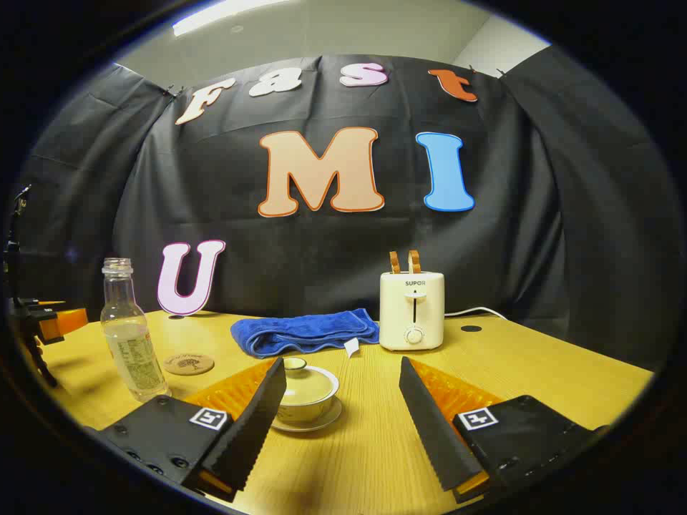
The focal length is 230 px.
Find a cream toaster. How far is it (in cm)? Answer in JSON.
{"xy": [412, 309], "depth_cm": 43.1}
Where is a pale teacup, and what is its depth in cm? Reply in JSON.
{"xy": [305, 393], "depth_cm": 18.5}
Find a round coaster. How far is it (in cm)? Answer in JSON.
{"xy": [189, 363], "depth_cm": 30.2}
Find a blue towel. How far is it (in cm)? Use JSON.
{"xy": [303, 330], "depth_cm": 50.8}
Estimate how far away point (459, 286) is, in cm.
67.7
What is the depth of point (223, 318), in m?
0.671
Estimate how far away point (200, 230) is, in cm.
72.7
